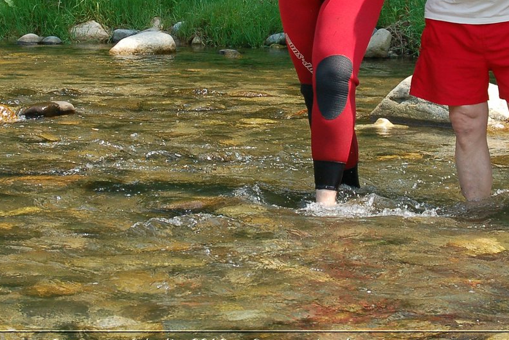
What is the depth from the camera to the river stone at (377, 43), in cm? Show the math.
Edge pixels: (378, 28), (378, 58)
Real span across the line of sight ≈ 25.9 cm
Apparent span = 58 − 28 = 30 px
Focal length ≈ 1100 px
Distance = focal length × real span / apparent span = 1100 × 25.9 / 30 = 949.7 cm
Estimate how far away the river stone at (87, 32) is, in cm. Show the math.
Edge pixels: (69, 33), (110, 35)
Real span across the line of sight ≈ 38.8 cm
Apparent span = √((110 − 69)² + (35 − 33)²) = 41 px
Distance = focal length × real span / apparent span = 1100 × 38.8 / 41 = 1041.0 cm
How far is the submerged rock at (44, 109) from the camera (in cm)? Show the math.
Edge pixels: (19, 112), (75, 107)
Real span across the line of sight ≈ 34.5 cm
Apparent span = √((75 − 19)² + (112 − 107)²) = 56 px
Distance = focal length × real span / apparent span = 1100 × 34.5 / 56 = 677.7 cm
